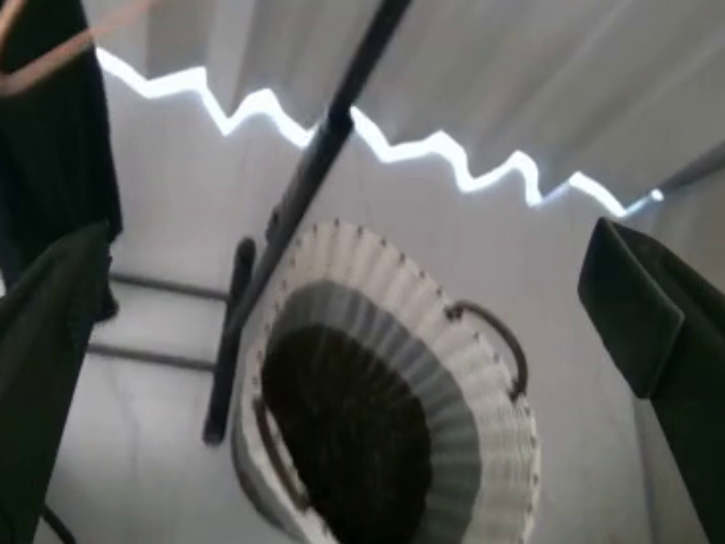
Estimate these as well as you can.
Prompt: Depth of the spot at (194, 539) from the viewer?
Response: 1061 mm

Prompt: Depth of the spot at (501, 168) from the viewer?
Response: 1587 mm

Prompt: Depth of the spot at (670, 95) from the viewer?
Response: 1311 mm

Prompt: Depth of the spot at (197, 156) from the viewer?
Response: 1305 mm

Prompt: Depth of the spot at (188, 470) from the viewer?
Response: 1095 mm

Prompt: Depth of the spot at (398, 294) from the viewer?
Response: 929 mm

